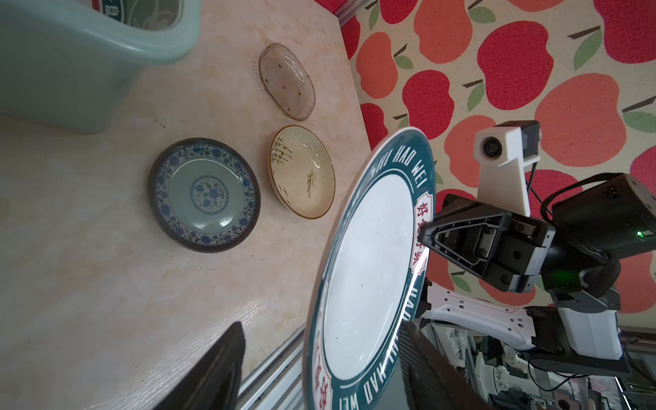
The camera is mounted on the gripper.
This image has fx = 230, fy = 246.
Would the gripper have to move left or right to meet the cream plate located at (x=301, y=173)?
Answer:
My answer: left.
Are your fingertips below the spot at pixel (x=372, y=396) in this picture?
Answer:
No.
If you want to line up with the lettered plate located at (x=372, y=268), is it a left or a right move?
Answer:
Confirmed: right.
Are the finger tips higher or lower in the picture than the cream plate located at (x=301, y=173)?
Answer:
In the picture, the finger tips appear lower than the cream plate located at (x=301, y=173).
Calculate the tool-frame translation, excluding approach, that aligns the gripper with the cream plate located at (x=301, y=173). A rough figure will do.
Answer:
In the gripper frame, pointing the fingers straight at the cream plate located at (x=301, y=173) calls for a shift of 4 centimeters left and 8 centimeters down.
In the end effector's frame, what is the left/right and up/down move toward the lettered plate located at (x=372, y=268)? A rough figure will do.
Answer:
Move the gripper 4 centimeters right and 3 centimeters down.
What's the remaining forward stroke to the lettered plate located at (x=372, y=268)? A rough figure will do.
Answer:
Close to 7 centimeters.
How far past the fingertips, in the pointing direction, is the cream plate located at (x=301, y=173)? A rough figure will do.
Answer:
39 centimeters forward.
